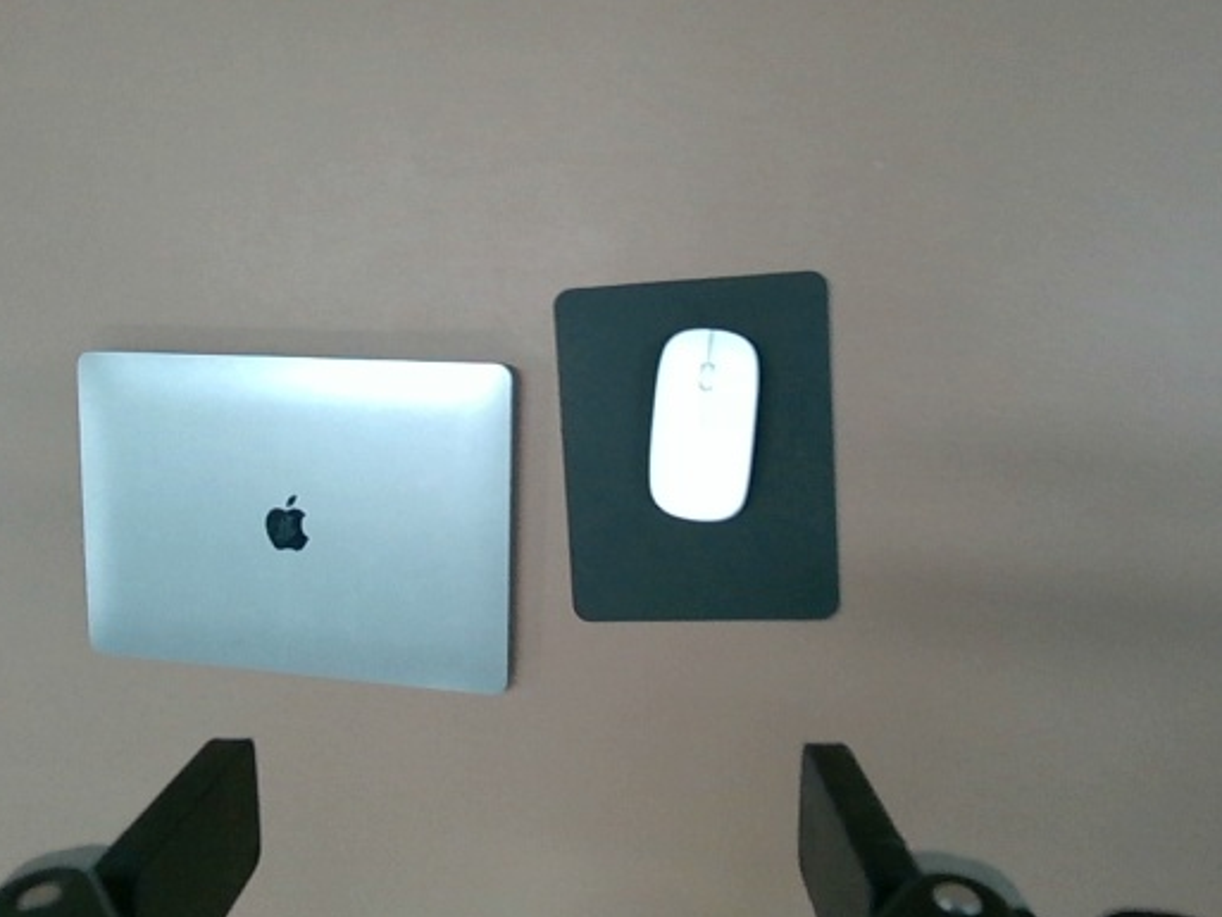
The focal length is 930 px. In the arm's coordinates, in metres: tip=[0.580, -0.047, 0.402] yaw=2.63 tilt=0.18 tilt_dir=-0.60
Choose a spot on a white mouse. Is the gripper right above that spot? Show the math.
White mouse: pixel (708, 365)
Spot straight below the gripper: (689, 497)
Gap right in the picture ≈ 0.012 m
Gap up in the picture ≈ 0.078 m
Picture right, in the arm's axes = (cos(yaw), sin(yaw)) = (cos(2.63), sin(2.63)) = (-0.872, 0.490)
Picture up, in the arm's axes = (-sin(yaw), cos(yaw)) = (-0.490, -0.872)
Move = gap right × picture right + gap up × picture up = 0.012 × (-0.872, 0.490) + 0.078 × (-0.490, -0.872) = (-0.049, -0.062) m
Target = tip + move = (0.580, -0.047) + (-0.049, -0.062) = (0.531, -0.109) m
Distance to move = √((-0.049)² + (-0.062)²) = 0.079 m
Lined up (within 0.02 m)? 0.079 ≥ 0.02, so no
